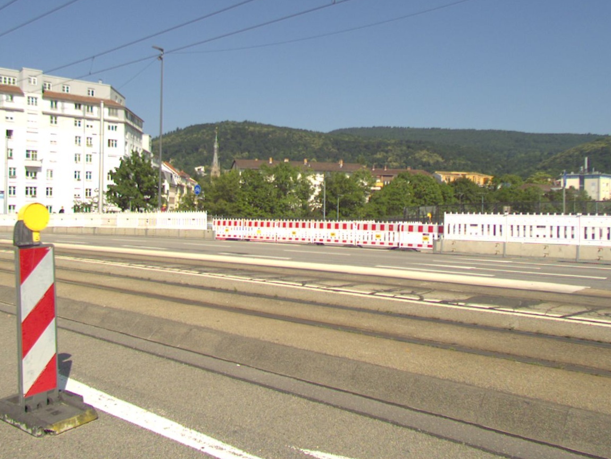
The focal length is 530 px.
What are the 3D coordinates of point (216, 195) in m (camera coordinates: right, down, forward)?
(-13.47, -4.97, 78.76)

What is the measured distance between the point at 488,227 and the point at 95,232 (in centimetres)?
2547

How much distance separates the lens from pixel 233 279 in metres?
9.29

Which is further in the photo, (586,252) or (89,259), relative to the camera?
(586,252)

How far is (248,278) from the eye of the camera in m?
9.68

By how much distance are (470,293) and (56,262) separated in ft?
30.2

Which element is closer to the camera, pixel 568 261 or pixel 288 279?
pixel 288 279

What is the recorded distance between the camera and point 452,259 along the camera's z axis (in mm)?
17592

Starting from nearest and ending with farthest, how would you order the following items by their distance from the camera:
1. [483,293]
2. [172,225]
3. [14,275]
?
[483,293] → [14,275] → [172,225]

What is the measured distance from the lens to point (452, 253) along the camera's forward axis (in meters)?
19.7

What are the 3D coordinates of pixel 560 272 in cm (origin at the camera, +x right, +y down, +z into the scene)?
(632, 102, 1388)

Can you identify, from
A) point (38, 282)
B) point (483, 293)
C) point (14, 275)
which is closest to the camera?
point (483, 293)

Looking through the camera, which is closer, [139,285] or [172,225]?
[139,285]

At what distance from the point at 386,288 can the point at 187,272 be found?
4120 millimetres

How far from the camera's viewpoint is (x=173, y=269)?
10905 millimetres

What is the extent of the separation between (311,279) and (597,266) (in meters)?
10.1

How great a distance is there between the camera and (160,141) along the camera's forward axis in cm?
3517

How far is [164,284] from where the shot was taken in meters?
8.92

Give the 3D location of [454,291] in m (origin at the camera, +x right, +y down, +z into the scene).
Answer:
(2.28, 0.92, 8.48)

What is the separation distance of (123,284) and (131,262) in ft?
13.4

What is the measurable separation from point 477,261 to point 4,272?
12949mm

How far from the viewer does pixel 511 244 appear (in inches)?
724

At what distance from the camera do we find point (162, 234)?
29959 millimetres
